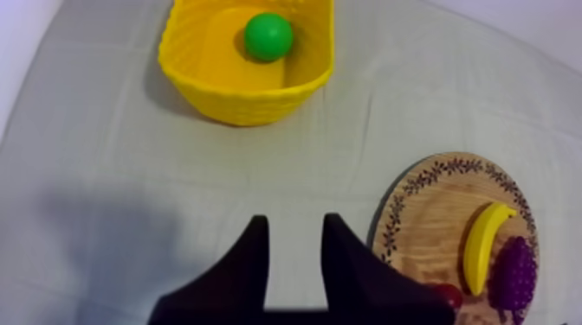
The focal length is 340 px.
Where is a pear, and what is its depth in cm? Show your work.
Location: (268, 36)
Edges: (243, 37), (293, 37)
Span in the image = 293 - 243 = 50 px
Real span ≈ 6.7 cm
Distance from the camera = focal length · real span / span in the image = 340 · 6.7 / 50 = 45.6 cm
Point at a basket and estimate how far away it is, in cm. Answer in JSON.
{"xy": [235, 98], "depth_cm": 34.1}
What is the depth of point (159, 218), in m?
0.399
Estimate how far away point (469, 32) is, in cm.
59.1
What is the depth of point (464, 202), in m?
0.467
